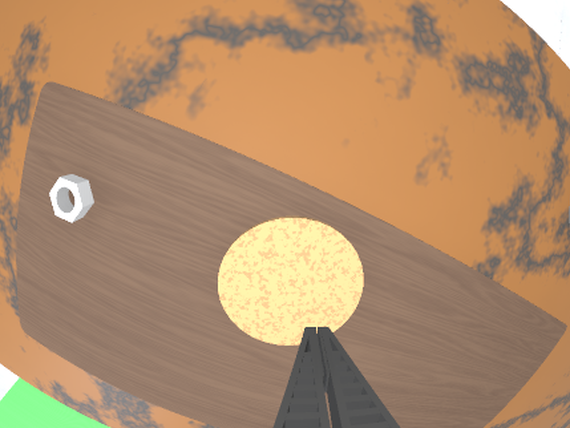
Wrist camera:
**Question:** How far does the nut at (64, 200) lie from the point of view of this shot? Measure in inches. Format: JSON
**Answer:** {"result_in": 6.0}

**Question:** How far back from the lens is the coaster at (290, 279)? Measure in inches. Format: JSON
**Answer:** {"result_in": 6.7}

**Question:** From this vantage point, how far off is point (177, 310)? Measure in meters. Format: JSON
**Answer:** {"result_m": 0.179}

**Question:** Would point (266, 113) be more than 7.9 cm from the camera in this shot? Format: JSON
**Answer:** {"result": true}

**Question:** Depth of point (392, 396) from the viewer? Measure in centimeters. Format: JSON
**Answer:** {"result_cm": 21.1}

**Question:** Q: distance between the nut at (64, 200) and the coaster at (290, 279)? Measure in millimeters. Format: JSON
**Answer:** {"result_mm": 155}

